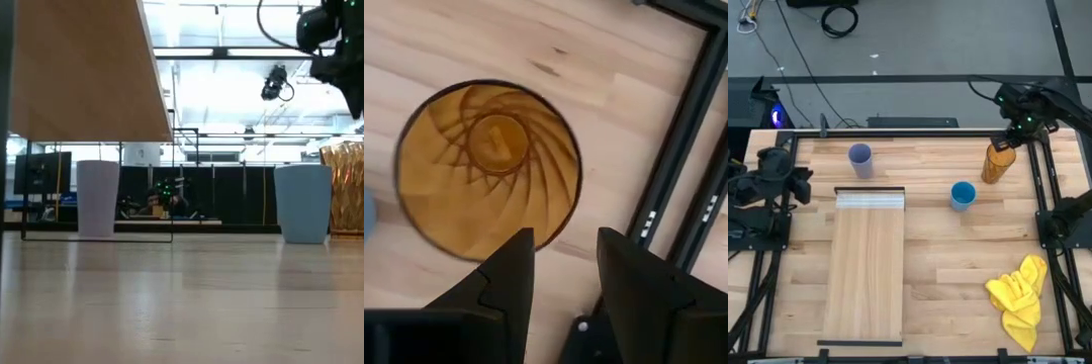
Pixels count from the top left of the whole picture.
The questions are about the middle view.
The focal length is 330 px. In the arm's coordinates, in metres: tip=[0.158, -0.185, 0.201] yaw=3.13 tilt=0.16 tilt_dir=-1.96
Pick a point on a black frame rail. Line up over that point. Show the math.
Black frame rail: at (678, 120)
Where the gripper would land: (537, 157)
Error right in the image ≈ 0.136 m
Error up in the image ≈ 0.036 m
Image right, in the arm's axes = (cos(yaw), sin(yaw)) = (cos(3.13), sin(3.13)) = (-1.000, 0.012)
Image up, in the arm's axes = (-sin(yaw), cos(yaw)) = (-0.012, -1.000)
Move = error right × image right + error up × image up = 0.136 × (-1.000, 0.012) + 0.036 × (-0.012, -1.000) = (-0.136, -0.034) m
New position = tip + move = (0.158, -0.185) + (-0.136, -0.034) = (0.022, -0.219) m
Distance to move = √((-0.136)² + (-0.034)²) = 0.140 m
Lined up before moving (within 0.02 m)? 0.140 ≥ 0.02, so no
